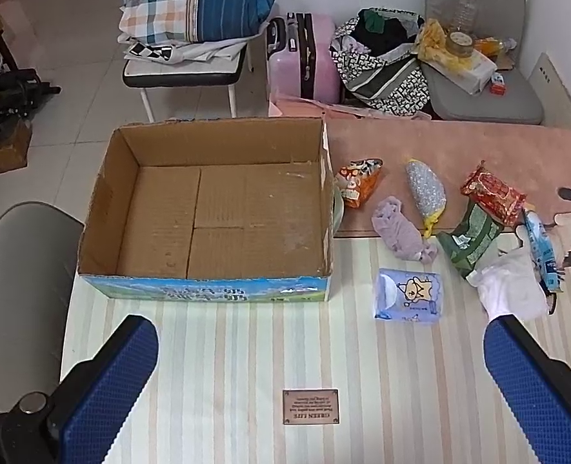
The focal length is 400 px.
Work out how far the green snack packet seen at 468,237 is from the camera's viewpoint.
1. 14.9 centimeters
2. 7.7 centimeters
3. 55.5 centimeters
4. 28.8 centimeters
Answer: 3. 55.5 centimeters
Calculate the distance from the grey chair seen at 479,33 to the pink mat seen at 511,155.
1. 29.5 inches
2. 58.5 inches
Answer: 1. 29.5 inches
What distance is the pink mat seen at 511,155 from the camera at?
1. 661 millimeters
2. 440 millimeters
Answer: 1. 661 millimeters
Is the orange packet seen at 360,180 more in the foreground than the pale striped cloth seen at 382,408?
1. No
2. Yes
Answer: 1. No
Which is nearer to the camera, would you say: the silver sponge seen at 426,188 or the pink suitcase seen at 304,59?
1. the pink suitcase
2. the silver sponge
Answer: 2. the silver sponge
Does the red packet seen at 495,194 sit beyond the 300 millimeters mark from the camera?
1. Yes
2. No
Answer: 1. Yes
